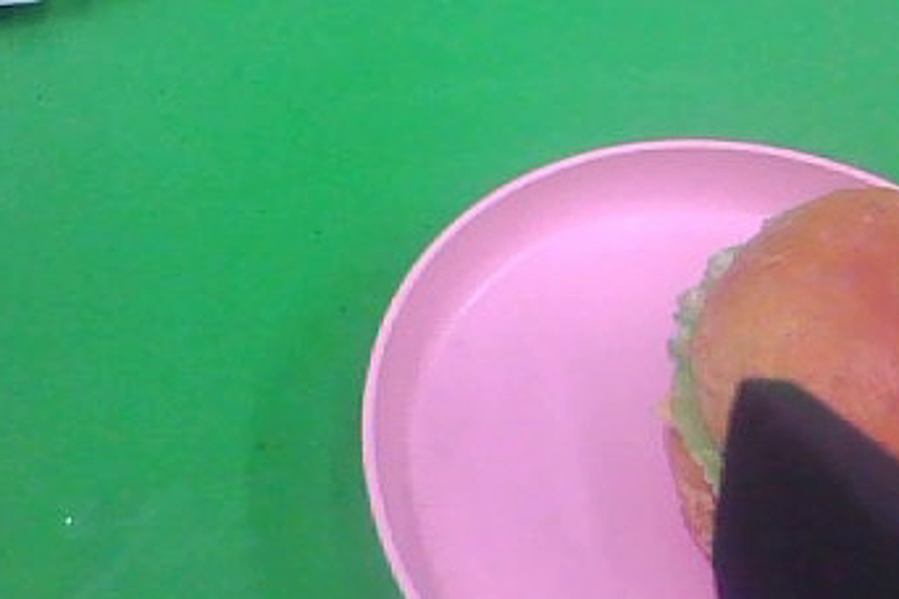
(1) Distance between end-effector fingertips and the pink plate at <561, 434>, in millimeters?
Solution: Estimated at 288 mm.
